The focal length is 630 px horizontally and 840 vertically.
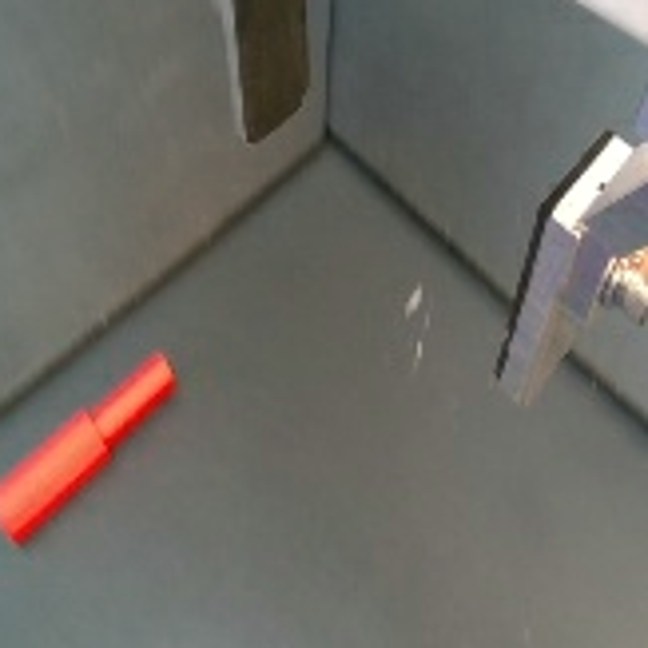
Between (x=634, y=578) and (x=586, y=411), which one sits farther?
(x=586, y=411)

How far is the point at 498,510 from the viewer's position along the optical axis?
316 millimetres

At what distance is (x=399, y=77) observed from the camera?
41.5 centimetres

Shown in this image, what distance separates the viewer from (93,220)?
0.37 meters

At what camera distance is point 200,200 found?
39.9 centimetres

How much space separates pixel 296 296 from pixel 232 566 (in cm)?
13.3

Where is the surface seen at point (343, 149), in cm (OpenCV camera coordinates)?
(1.4, -9.3, 44.6)

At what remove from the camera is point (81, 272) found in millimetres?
365

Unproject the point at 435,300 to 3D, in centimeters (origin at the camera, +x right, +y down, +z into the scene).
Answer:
(6.8, -1.1, 38.1)

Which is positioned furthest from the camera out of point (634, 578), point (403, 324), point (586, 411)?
point (403, 324)

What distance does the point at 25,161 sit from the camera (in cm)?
34.9

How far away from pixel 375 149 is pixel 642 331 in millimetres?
191

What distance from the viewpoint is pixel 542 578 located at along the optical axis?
0.30 metres

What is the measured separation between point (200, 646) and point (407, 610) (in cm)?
9.8

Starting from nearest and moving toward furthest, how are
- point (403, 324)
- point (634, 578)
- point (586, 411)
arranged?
1. point (634, 578)
2. point (586, 411)
3. point (403, 324)

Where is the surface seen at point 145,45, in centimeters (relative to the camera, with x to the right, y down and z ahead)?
(-10.6, -12.4, 37.7)

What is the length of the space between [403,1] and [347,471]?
0.24 meters

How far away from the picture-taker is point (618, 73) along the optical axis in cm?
34.1

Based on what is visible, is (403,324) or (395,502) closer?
(395,502)

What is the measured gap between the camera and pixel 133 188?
37.7 cm

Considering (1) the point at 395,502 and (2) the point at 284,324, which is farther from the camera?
(2) the point at 284,324

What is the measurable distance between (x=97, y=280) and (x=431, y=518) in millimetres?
216

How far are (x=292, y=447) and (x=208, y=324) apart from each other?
8.3 centimetres
